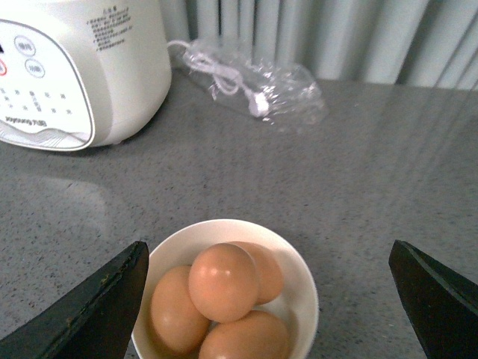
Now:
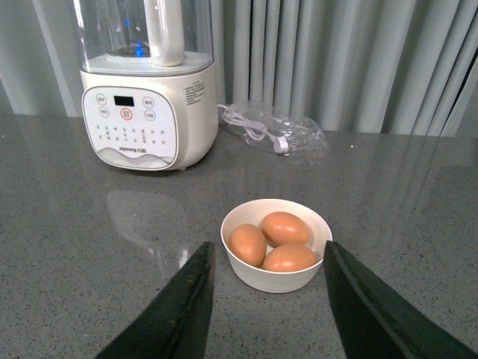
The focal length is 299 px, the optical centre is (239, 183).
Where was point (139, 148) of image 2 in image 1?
[35, 119]
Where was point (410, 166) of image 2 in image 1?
[433, 139]
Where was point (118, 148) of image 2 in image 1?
[4, 118]
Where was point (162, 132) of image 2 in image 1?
[62, 95]
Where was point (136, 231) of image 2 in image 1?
[22, 260]
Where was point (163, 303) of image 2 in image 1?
on the gripper
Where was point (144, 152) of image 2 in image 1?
[44, 125]
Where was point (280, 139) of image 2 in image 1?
[258, 97]
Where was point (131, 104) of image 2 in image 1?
[0, 49]
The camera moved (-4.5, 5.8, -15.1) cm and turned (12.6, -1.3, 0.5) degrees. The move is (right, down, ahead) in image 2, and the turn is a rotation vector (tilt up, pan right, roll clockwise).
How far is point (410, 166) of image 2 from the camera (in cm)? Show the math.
Match in image 1: (433, 139)
Lens distortion: small
With the camera's turn undone = (433, 139) rotated by (-12.6, 1.3, -0.5) degrees = (441, 203)
Parallax in y = 203 − 166 = 37 px
Pixels from centre = 203 − 183 = 20 px
Depth = (focal length × move down − pixels from centre × move ahead) ÷ parallax = (299 × 5.8 − 20 × (-15.1)) ÷ 37 = (1734.2 − (-302)) ÷ 37 = 2036.2 ÷ 37 = 55.0 cm
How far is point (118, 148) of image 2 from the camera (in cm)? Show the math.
Match in image 1: (4, 118)
Lens distortion: small
With the camera's turn undone = (4, 118) rotated by (-12.6, 1.3, -0.5) degrees = (19, 187)
Parallax in x = 19 − 118 = -99 px
Pixels from centre = 19 − 239 = -220 px
Depth = (focal length × move right − pixels from centre × move ahead) ÷ parallax = (299 × (-4.5) − (-220) × (-15.1)) ÷ (-99) = (-1345.5 − 3322) ÷ (-99) = -4667.5 ÷ (-99) = 47.1 cm
